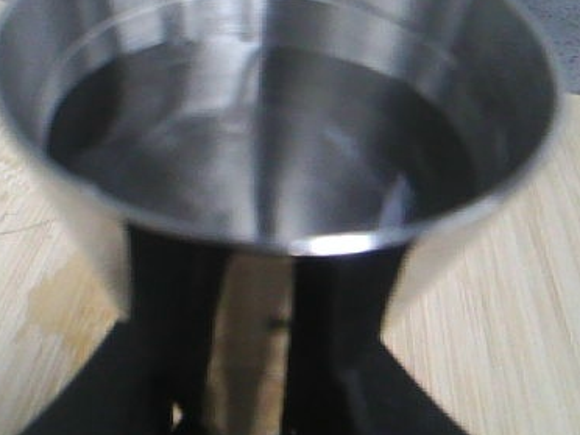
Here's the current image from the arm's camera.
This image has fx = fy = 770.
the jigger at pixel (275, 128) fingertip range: 0.043 metres
